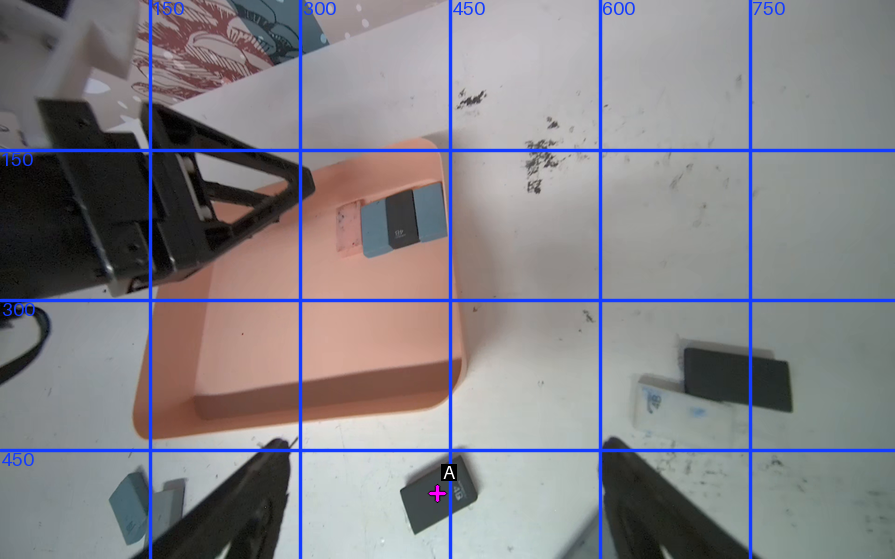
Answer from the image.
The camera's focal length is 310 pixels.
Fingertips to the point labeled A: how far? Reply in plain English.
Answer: The point labeled A is 5.1 inches away.
